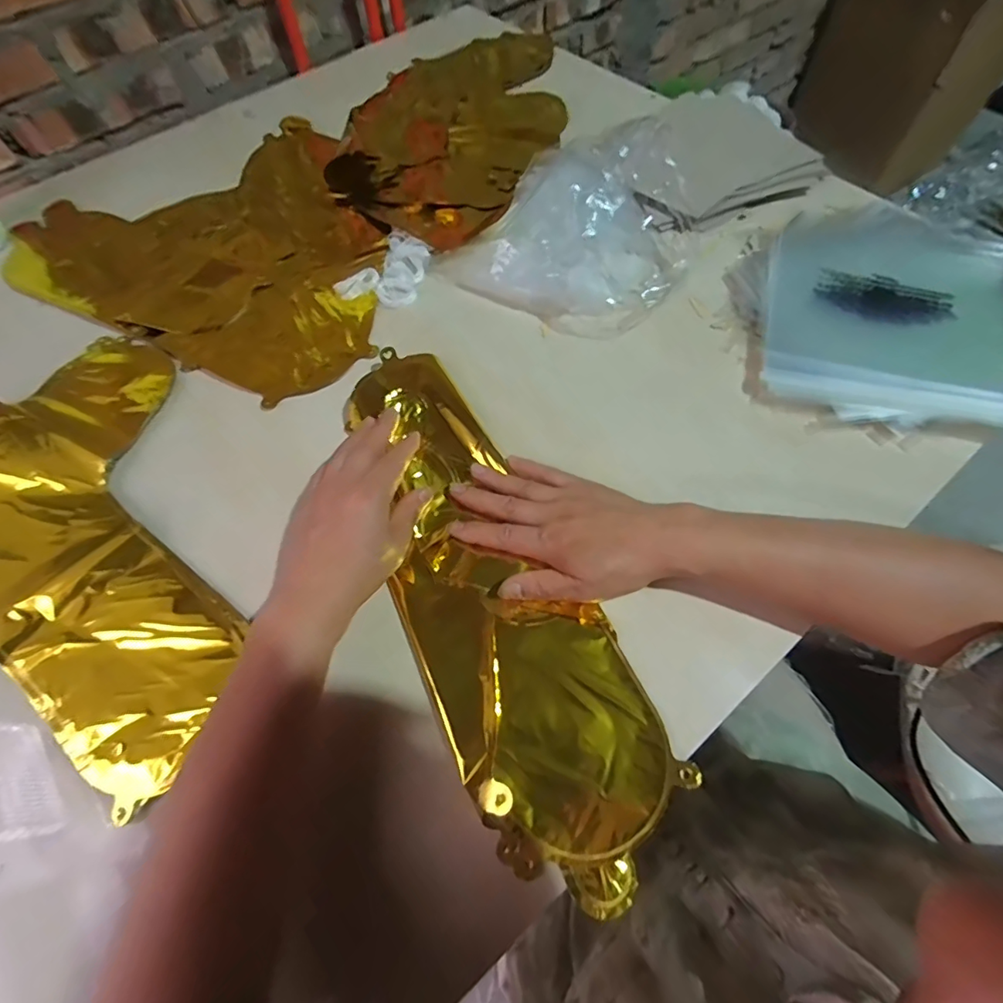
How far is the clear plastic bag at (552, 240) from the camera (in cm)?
50.2
